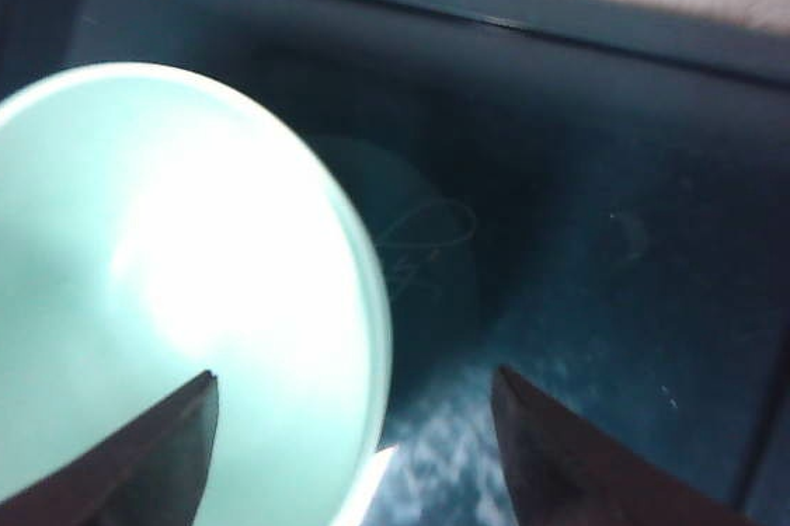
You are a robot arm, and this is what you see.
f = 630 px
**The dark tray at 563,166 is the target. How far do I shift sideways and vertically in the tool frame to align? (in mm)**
51 to the right / 32 up

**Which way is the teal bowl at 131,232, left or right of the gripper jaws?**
left

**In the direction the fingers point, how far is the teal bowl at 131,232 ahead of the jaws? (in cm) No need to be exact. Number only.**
7

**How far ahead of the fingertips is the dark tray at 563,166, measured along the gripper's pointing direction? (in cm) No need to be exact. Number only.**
5

